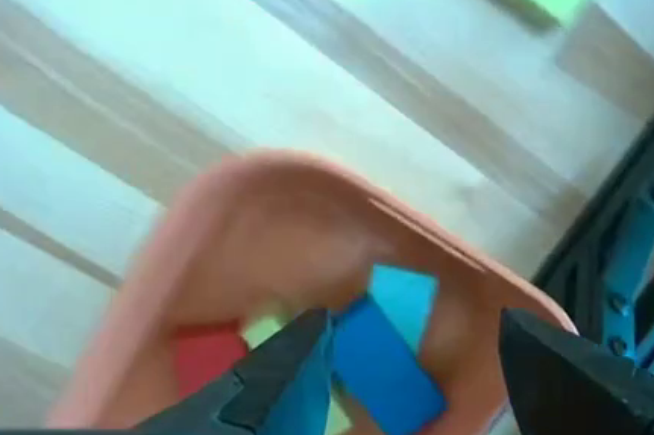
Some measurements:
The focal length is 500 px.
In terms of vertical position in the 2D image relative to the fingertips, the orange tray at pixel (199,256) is further up.
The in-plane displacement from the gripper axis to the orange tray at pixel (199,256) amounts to 0.086 m left and 0.024 m down.
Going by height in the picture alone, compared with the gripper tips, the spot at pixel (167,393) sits lower.
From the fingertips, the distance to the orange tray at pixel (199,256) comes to 0.135 m.
